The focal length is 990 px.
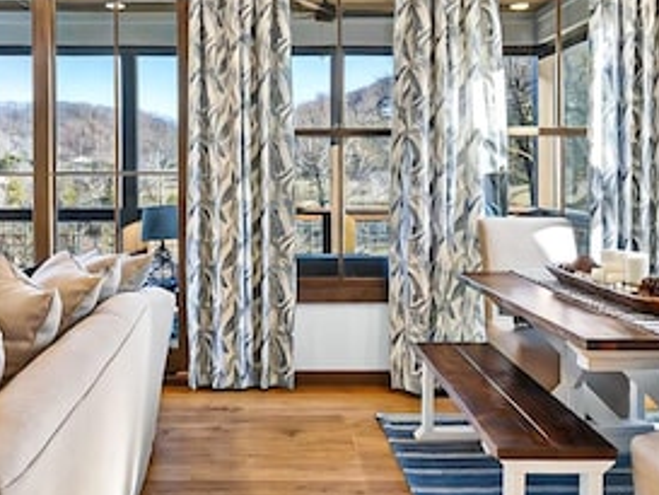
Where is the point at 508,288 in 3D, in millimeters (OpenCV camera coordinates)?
(696, 157, 3829)

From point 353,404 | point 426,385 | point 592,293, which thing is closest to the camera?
point 592,293

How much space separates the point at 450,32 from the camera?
5405 mm

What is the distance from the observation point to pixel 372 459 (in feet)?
14.0

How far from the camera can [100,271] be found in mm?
3693

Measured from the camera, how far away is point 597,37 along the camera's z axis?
17.6ft

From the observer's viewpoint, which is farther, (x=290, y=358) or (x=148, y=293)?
(x=290, y=358)

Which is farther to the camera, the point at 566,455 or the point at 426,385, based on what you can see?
the point at 426,385

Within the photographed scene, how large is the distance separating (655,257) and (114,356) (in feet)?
11.4

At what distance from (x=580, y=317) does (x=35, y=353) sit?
156 centimetres

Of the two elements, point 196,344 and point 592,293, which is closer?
point 592,293

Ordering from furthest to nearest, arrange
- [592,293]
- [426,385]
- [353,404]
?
[353,404], [426,385], [592,293]

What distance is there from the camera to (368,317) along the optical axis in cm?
577

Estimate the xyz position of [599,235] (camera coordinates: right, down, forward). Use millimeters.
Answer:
(1509, -67, 5432)

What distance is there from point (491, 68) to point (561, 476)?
2405mm

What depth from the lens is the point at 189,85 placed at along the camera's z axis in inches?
219

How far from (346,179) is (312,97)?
518mm

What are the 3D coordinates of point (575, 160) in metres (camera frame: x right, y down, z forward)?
(1.44, -0.51, 5.69)

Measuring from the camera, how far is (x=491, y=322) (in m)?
4.95

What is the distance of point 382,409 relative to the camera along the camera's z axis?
5.19 m

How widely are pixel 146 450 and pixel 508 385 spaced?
1433mm

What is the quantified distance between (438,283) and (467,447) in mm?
1309

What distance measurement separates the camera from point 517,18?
5.68 m
